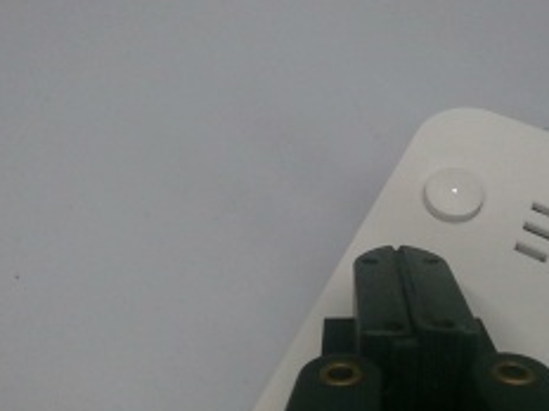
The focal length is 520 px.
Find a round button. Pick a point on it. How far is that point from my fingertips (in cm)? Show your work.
Where the fingertips would meet: at (380, 287), depth ≈ 11.2 cm
Round button: at (455, 192), depth ≈ 12.8 cm
Forward = object depth - fingertip depth = 12.8 - 11.2 = 1.6 cm
Right of the fingertips ≈ 2.0 cm
Down from the fingertips ≈ -2.3 cm
Straight-line distance = √(forward² + right² + down²) = √(1.6² + 2.0² + (-2.3)²) = 3.4 cm
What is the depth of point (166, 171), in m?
0.17
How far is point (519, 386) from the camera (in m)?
0.07
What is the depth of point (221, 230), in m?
0.16
